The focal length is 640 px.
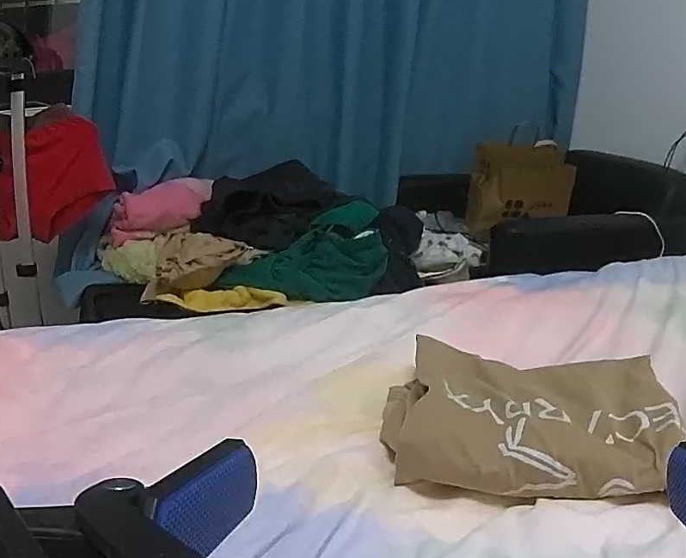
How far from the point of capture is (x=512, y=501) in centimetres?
42.7

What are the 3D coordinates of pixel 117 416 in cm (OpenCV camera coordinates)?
(-19.9, 11.6, 52.3)

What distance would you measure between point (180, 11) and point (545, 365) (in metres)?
1.33

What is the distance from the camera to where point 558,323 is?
29.11 inches

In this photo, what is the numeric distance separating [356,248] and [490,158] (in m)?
0.61

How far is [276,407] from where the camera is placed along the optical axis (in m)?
0.56

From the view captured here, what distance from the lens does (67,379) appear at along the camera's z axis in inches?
22.81

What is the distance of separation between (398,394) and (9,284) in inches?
40.09

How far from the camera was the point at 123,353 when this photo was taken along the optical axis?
640mm

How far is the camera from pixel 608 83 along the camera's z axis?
185.7 cm

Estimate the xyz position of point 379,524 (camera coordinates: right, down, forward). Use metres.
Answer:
(0.021, 0.164, 0.407)

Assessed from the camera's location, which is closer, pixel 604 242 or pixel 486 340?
pixel 486 340

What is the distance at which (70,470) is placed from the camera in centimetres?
44.2

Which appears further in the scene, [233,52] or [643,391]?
[233,52]

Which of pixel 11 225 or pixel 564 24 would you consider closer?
pixel 11 225

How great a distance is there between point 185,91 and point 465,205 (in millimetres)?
899

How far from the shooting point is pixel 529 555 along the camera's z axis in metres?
0.37
